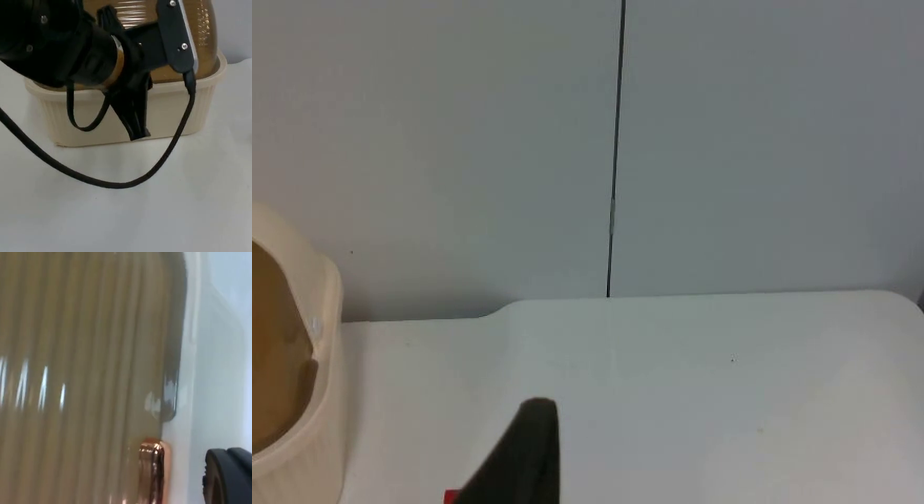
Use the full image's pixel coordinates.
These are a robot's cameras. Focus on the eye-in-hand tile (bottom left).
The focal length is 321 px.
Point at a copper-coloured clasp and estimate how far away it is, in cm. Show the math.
Position in the image: (153, 472)
Edge pixels: (138, 471), (164, 472)
Size in the image = sqrt((164 - 138)^2 + (472 - 471)^2) = 26 px
Real size: about 1.3 cm
Depth = focal length * real size / size in the image = 321 * 1.3 / 26 = 16.1 cm
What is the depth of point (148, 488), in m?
0.162
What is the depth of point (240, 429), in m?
0.257
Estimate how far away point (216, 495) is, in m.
0.111
